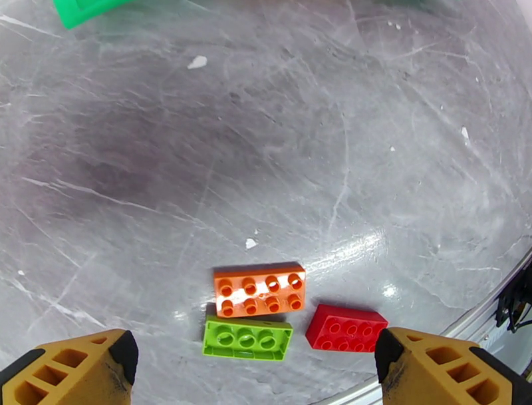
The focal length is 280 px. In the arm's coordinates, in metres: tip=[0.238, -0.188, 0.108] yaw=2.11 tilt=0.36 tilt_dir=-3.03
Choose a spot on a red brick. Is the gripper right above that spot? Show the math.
Red brick: at (346, 327)
Where the gripper would land: (237, 258)
Offset right in the picture: about 0.079 m
Offset up in the picture: about -0.054 m
Picture right, in the arm's axes = (cos(yaw), sin(yaw)) = (cos(2.11), sin(2.11)) = (-0.513, 0.858)
Picture up, in the arm's axes = (-sin(yaw), cos(yaw)) = (-0.858, -0.513)
Move = offset right * picture right + offset up * picture up = 0.079 * (-0.513, 0.858) + (-0.054) * (-0.858, -0.513) = (0.006, 0.095) m
Target = tip + move = (0.238, -0.188) + (0.006, 0.095) = (0.244, -0.093) m
Distance to move = sqrt(0.006^2 + 0.095^2) = 0.095 m
Lined up (within 0.02 m)? 0.095 >= 0.02, so no
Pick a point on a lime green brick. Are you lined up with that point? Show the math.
Lime green brick: at (247, 339)
Where the gripper would land: (237, 258)
Offset right in the picture: about 0.006 m
Offset up in the picture: about -0.064 m
Picture right, in the arm's axes = (cos(yaw), sin(yaw)) = (cos(2.11), sin(2.11)) = (-0.513, 0.858)
Picture up, in the arm's axes = (-sin(yaw), cos(yaw)) = (-0.858, -0.513)
Move = offset right * picture right + offset up * picture up = 0.006 * (-0.513, 0.858) + (-0.064) * (-0.858, -0.513) = (0.052, 0.038) m
Target = tip + move = (0.238, -0.188) + (0.052, 0.038) = (0.290, -0.150) m
Distance to move = sqrt(0.052^2 + 0.038^2) = 0.064 m
Lined up (within 0.02 m)? 0.064 >= 0.02, so no
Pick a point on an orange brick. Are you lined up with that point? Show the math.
Orange brick: at (261, 289)
Where the gripper would land: (237, 258)
Offset right in the picture: about 0.015 m
Offset up in the picture: about -0.020 m
Picture right, in the arm's axes = (cos(yaw), sin(yaw)) = (cos(2.11), sin(2.11)) = (-0.513, 0.858)
Picture up, in the arm's axes = (-sin(yaw), cos(yaw)) = (-0.858, -0.513)
Move = offset right * picture right + offset up * picture up = 0.015 * (-0.513, 0.858) + (-0.020) * (-0.858, -0.513) = (0.009, 0.023) m
Target = tip + move = (0.238, -0.188) + (0.009, 0.023) = (0.247, -0.165) m
Distance to move = sqrt(0.009^2 + 0.023^2) = 0.025 m
Lined up (within 0.02 m)? 0.025 >= 0.02, so no
